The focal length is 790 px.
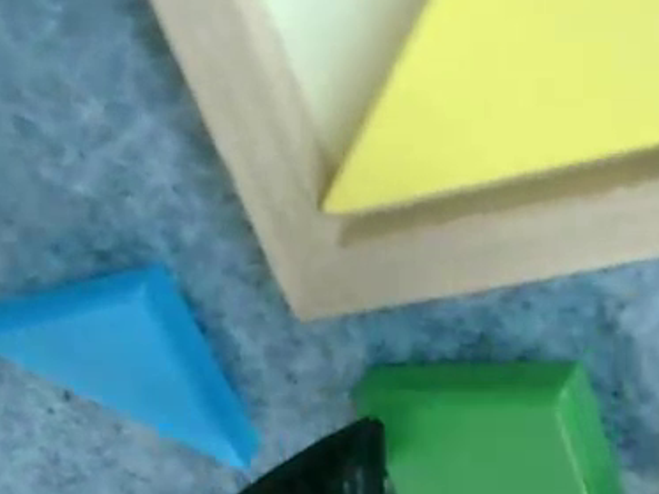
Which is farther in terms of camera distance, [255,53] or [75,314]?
[75,314]

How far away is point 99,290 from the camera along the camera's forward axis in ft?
0.38

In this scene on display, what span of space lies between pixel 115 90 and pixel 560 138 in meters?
0.06

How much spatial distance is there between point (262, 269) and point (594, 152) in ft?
0.17

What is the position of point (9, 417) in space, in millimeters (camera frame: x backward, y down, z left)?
(-144, 29, 54)

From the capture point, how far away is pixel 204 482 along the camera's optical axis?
13.9 cm

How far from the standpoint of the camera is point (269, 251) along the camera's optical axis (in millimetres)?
104

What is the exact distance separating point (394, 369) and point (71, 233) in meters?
0.05

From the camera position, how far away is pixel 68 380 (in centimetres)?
12.2

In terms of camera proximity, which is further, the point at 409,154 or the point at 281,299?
the point at 281,299

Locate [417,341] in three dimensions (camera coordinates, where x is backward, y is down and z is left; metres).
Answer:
(-0.114, 0.014, -0.013)

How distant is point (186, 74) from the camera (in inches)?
3.74

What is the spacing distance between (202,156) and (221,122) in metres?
0.01

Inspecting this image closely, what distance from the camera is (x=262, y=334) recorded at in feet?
0.40

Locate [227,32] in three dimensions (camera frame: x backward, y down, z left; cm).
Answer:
(-9.2, -2.3, 1.1)

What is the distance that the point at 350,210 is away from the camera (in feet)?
0.32

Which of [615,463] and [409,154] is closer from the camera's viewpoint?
[409,154]

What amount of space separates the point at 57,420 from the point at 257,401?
0.123 ft

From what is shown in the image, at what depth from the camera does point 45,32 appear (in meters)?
0.11

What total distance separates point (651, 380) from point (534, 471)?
2.1 cm

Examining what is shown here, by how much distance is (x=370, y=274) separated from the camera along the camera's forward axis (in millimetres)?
100
